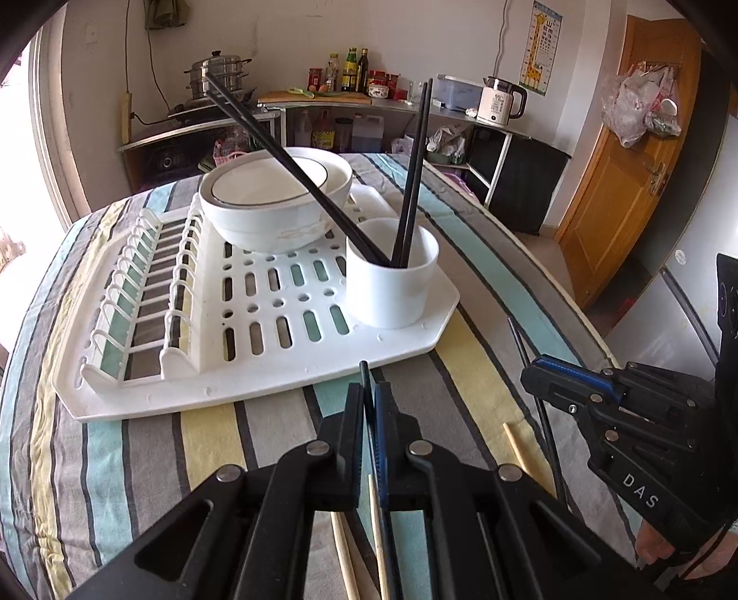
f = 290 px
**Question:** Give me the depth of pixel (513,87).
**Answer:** The camera is 89.8 centimeters from pixel (513,87).

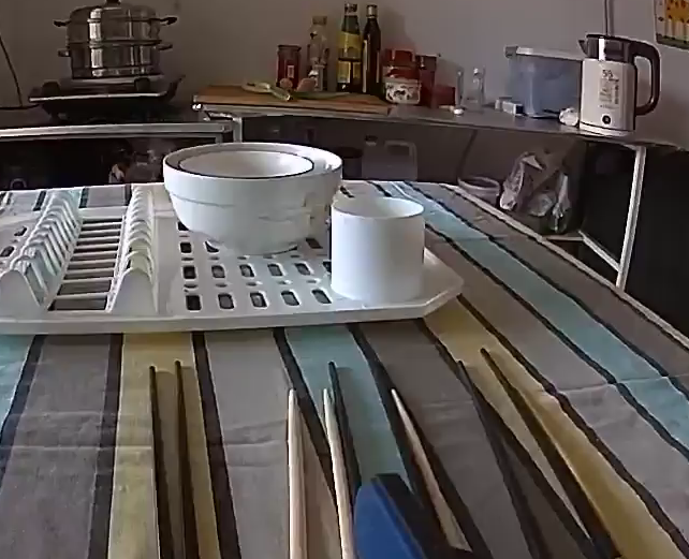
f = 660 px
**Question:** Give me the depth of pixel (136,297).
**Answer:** The camera is 40.7 centimeters from pixel (136,297).

